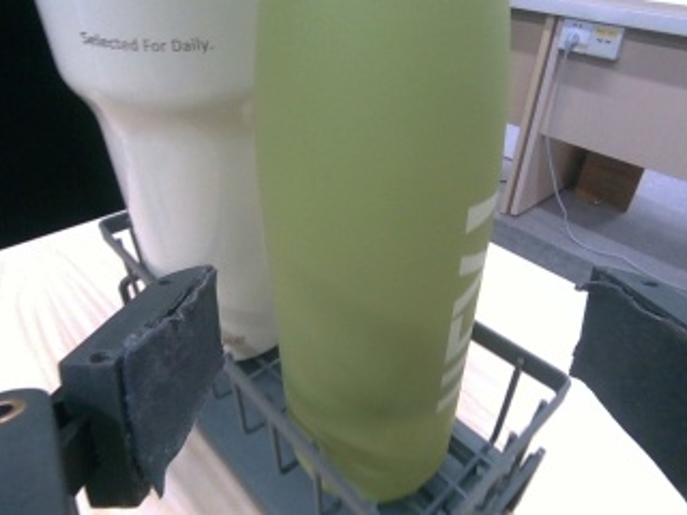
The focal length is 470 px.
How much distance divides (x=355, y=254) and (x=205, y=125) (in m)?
0.09

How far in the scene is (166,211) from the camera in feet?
0.64

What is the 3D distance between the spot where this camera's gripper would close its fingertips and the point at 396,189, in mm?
25

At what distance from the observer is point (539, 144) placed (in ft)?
5.22

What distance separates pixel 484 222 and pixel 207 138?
0.11m

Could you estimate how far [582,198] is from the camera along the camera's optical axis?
1850 mm

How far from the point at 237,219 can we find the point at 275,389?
0.338 ft

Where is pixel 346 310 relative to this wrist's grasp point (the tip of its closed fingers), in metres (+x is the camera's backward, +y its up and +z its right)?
(-0.017, -0.006, -0.011)

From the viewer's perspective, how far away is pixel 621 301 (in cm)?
8.1

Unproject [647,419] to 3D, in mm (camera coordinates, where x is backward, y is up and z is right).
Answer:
(-76, -27, 51)

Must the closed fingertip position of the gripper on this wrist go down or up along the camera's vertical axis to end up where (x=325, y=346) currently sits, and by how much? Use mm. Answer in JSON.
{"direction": "down", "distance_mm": 18}

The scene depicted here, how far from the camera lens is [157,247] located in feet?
0.69

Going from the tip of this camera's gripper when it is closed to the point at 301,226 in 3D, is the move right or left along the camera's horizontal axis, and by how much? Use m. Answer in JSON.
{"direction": "left", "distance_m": 0.023}

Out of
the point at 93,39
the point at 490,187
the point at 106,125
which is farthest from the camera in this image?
the point at 106,125

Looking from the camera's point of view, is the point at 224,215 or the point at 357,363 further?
the point at 224,215

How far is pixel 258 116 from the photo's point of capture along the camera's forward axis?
100mm

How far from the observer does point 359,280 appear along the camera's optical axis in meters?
0.12

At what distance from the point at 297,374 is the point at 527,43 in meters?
1.56

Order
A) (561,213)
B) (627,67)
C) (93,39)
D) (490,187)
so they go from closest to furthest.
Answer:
(490,187) < (93,39) < (627,67) < (561,213)

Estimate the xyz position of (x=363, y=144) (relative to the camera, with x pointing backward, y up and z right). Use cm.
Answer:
(-10.4, 2.5, 0.5)

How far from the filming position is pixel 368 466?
16.6cm

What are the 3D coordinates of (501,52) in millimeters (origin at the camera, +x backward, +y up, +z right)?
(-106, 47, 36)

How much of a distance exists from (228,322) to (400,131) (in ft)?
0.52

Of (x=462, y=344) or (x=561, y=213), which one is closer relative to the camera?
(x=462, y=344)

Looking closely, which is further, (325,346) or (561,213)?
(561,213)

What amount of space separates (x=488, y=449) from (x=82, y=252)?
36.5 cm

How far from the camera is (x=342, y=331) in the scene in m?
0.13
